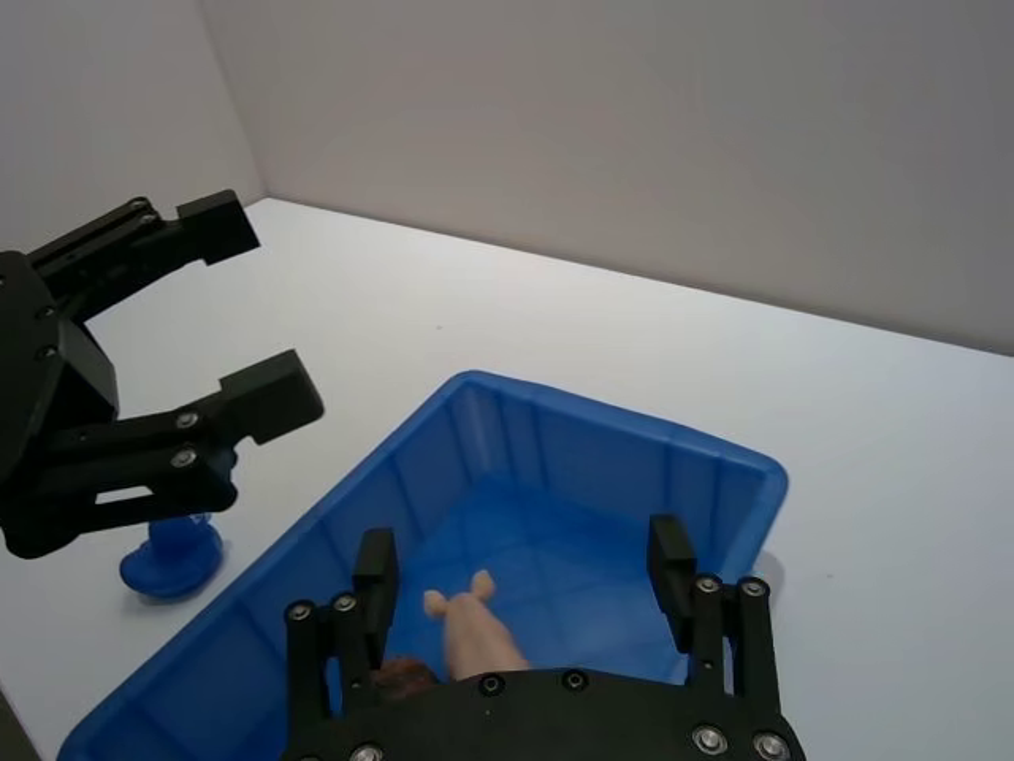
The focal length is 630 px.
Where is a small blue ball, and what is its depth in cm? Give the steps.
Pixel: (167, 557)
Endpoints: (148, 536), (208, 582)
Size in pixels = √((208 − 148)² + (582 − 536)²) = 76 px
Real size ≈ 4.1 cm
Depth = focal length × real size ÷ size in pixels = 630 × 4.1 ÷ 76 = 34.0 cm
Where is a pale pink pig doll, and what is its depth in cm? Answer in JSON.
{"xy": [477, 636], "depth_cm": 24.1}
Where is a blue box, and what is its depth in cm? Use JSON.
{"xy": [632, 433], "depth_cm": 29.4}
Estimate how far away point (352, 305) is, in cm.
57.6
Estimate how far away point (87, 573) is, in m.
0.37
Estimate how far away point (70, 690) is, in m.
0.31
